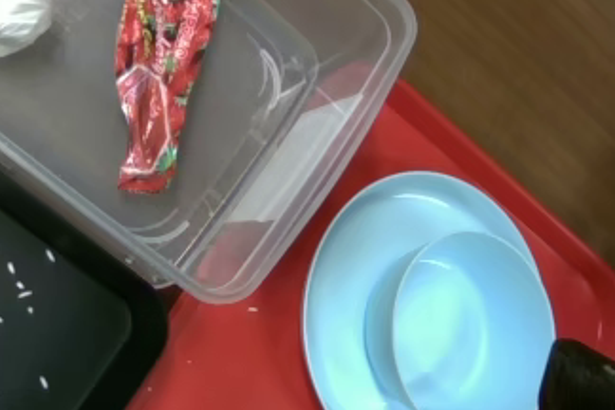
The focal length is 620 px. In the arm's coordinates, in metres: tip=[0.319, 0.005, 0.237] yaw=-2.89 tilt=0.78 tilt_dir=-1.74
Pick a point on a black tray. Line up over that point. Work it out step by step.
Black tray: pixel (88, 340)
Spot straight below the gripper: (66, 323)
Offset right in the picture ≈ 0.011 m
Offset up in the picture ≈ -0.008 m
Picture right, in the arm's axes = (cos(yaw), sin(yaw)) = (cos(-2.89), sin(-2.89)) = (-0.969, -0.249)
Picture up, in the arm's axes = (-sin(yaw), cos(yaw)) = (0.249, -0.969)
Move = offset right * picture right + offset up * picture up = 0.011 * (-0.969, -0.249) + (-0.008) * (0.249, -0.969) = (-0.013, 0.005) m
Goal = tip + move = (0.319, 0.005) + (-0.013, 0.005) = (0.306, 0.010) m
Distance to move = sqrt((-0.013)^2 + 0.005^2) = 0.014 m
Lined up to begin with (within 0.02 m)? 0.014 < 0.02, so yes
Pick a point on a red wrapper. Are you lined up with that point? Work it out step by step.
Red wrapper: pixel (167, 16)
Spot straight below the gripper: (66, 323)
Offset right in the picture ≈ 0.043 m
Offset up in the picture ≈ 0.174 m
Picture right, in the arm's axes = (cos(yaw), sin(yaw)) = (cos(-2.89), sin(-2.89)) = (-0.969, -0.249)
Picture up, in the arm's axes = (-sin(yaw), cos(yaw)) = (0.249, -0.969)
Move = offset right * picture right + offset up * picture up = 0.043 * (-0.969, -0.249) + 0.174 * (0.249, -0.969) = (0.002, -0.179) m
Goal = tip + move = (0.319, 0.005) + (0.002, -0.179) = (0.321, -0.174) m
Distance to move = sqrt(0.002^2 + (-0.179)^2) = 0.179 m
Lined up (within 0.02 m)? 0.179 >= 0.02, so no
